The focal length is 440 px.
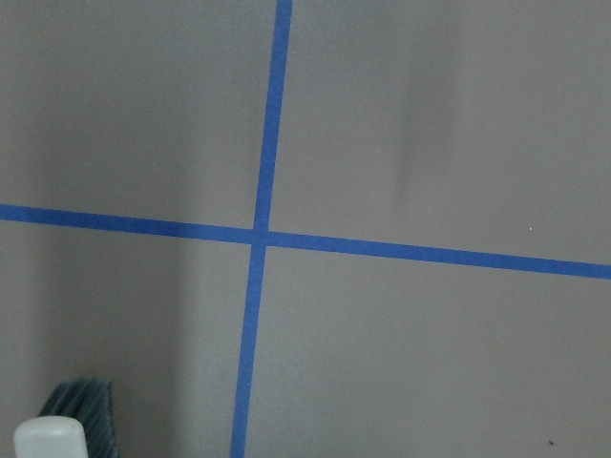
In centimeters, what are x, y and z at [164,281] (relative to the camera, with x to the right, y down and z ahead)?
(-9.5, 3.6, 29.7)

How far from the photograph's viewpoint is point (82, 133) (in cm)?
28.3

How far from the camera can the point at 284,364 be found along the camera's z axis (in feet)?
1.015

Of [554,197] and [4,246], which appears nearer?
[4,246]

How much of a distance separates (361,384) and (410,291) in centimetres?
7.5

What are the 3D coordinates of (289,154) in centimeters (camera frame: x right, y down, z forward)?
(-1.1, -4.9, 29.3)

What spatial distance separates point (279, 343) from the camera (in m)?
0.307

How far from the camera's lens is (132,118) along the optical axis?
28.4cm

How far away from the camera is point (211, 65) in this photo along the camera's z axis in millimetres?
284

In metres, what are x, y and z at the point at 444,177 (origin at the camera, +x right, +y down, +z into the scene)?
(0.094, -0.034, 0.302)

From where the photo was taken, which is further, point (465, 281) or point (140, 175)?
point (465, 281)

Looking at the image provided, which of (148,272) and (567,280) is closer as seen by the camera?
(148,272)

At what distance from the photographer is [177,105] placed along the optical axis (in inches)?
11.21

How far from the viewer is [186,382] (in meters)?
0.306

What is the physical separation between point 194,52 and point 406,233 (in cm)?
18.3

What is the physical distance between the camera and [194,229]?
29.4 cm

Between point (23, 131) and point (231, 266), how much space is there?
0.517 feet

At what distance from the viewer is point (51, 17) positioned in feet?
0.898

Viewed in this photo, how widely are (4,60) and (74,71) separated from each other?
4.3 centimetres

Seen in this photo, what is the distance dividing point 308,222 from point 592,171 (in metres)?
0.203

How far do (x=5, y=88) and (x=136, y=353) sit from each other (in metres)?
0.190
